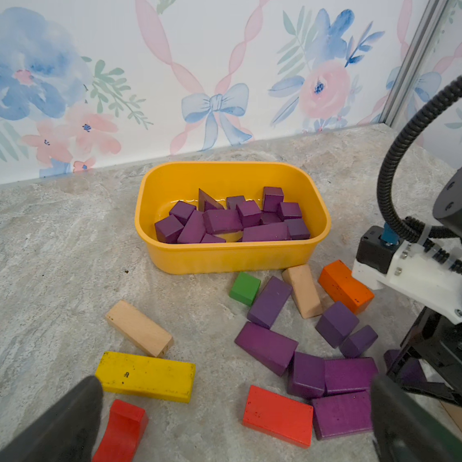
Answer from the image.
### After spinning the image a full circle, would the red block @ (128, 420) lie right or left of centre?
Left.

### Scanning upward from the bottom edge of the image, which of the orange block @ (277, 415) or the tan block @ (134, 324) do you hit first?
The orange block.

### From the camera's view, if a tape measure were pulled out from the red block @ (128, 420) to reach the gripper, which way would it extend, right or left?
Right.

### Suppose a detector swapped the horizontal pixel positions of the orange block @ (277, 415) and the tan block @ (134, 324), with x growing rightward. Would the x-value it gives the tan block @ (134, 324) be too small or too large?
Too large.

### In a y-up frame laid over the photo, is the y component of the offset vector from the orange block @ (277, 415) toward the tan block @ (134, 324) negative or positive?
Positive.

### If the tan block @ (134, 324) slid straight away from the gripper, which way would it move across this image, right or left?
Left.

